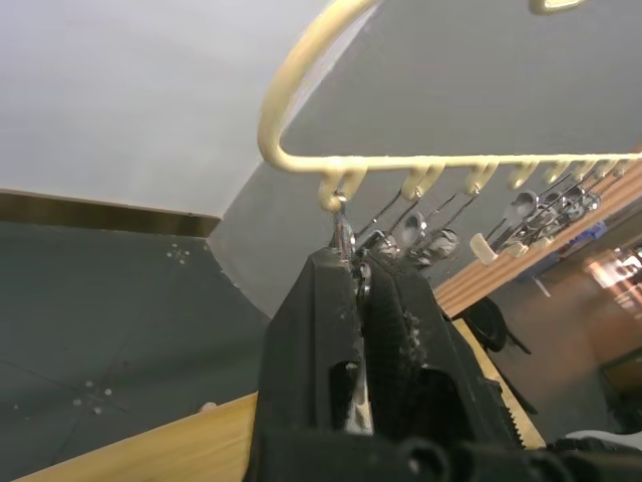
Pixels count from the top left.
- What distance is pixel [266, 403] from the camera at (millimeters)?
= 62
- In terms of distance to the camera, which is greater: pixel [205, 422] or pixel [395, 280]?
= pixel [205, 422]
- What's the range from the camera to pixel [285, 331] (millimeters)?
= 70
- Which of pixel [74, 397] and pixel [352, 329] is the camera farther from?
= pixel [74, 397]
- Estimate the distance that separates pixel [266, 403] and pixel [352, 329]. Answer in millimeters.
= 18
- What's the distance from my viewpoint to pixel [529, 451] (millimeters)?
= 53
